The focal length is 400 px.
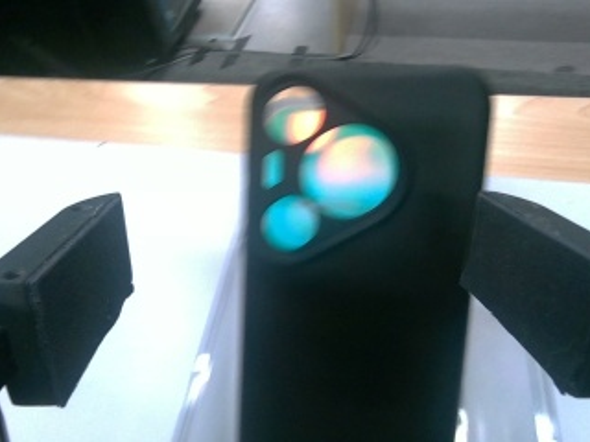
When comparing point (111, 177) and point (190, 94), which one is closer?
point (111, 177)

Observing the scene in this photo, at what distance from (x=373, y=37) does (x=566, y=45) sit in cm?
67.1

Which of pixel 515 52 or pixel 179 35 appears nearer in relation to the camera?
pixel 515 52

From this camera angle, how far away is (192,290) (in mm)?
220

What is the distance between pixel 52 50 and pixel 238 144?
1.271 m

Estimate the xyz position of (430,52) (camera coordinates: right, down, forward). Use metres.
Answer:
(0.504, -0.631, 1.527)

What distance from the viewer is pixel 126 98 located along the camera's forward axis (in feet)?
1.207

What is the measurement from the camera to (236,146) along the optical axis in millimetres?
315

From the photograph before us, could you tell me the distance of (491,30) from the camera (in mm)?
1563

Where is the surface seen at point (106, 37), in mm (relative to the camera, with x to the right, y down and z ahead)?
(-625, -608, 1280)

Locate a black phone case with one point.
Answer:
(362, 256)

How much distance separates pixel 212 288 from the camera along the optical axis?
8.65 inches

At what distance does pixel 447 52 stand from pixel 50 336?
1700 millimetres

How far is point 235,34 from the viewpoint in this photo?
166.7 centimetres

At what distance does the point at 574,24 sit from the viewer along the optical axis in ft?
4.999

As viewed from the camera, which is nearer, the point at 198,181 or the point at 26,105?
the point at 198,181

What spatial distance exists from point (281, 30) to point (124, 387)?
5.547 feet

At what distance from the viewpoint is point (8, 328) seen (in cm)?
6.1
